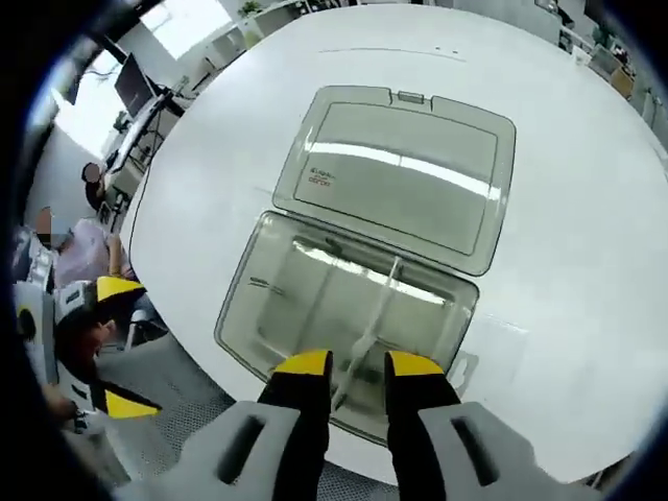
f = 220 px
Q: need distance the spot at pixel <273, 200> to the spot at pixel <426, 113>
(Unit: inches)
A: 5 inches
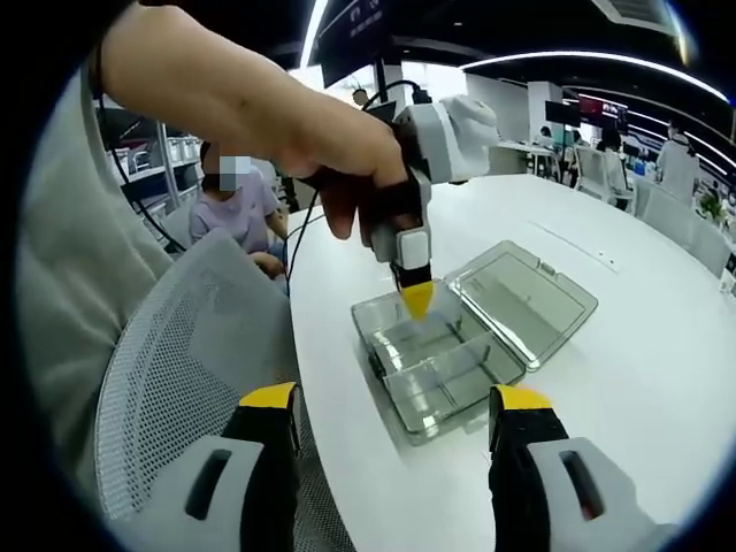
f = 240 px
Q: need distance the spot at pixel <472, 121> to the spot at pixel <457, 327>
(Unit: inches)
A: 9 inches
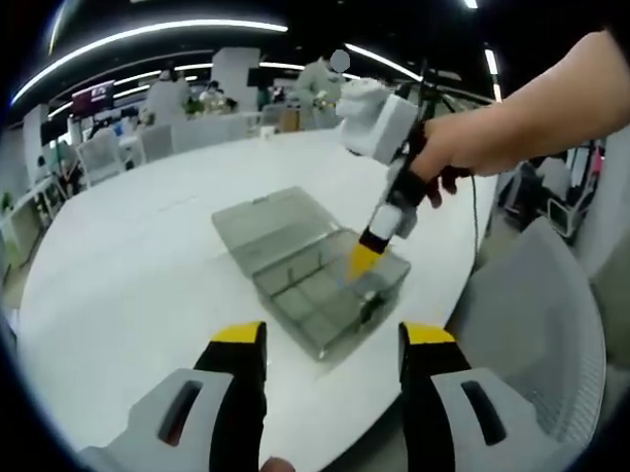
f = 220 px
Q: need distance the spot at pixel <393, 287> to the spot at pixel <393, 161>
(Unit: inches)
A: 6 inches
